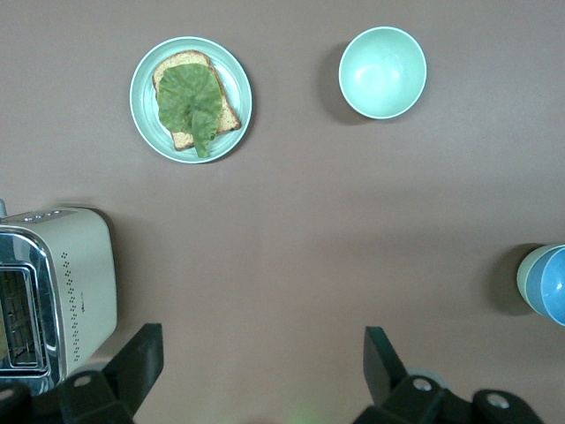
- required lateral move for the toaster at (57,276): left
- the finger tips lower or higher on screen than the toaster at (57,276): lower
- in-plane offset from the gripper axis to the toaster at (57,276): 29.7 cm to the left, 4.5 cm down
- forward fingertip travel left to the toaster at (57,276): 29.0 cm
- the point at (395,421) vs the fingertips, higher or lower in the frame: lower
